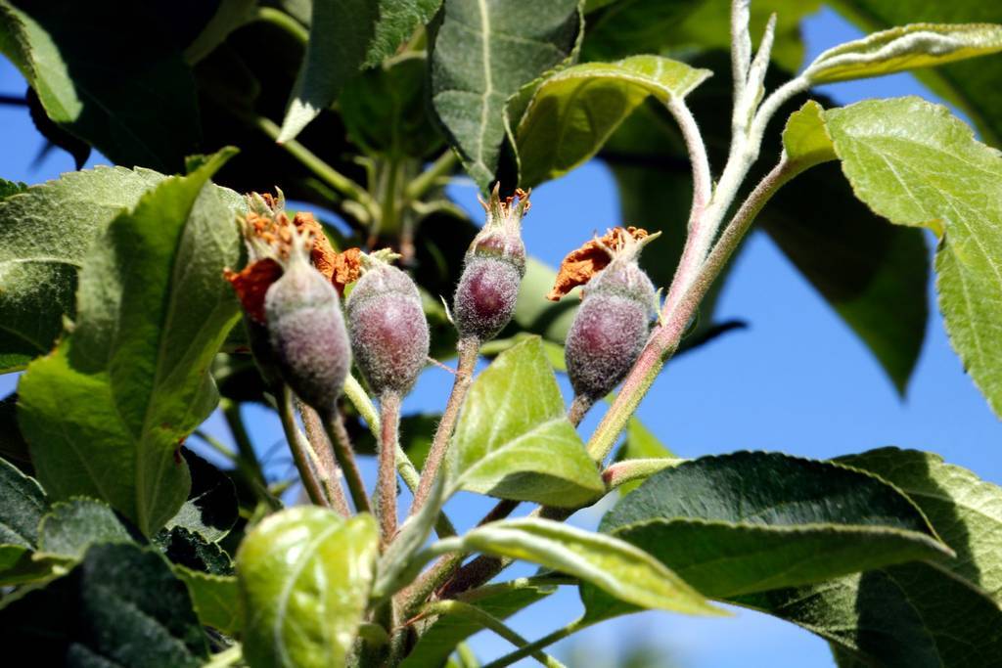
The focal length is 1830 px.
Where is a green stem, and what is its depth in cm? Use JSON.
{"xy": [681, 312], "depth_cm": 23.2}
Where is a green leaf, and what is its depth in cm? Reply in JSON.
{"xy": [139, 353], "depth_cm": 20.3}
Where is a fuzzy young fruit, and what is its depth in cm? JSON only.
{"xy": [308, 331], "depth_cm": 19.5}
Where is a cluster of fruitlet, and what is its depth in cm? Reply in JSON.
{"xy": [399, 303], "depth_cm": 21.6}
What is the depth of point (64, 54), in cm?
28.2
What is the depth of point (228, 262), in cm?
20.7
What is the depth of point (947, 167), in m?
0.236
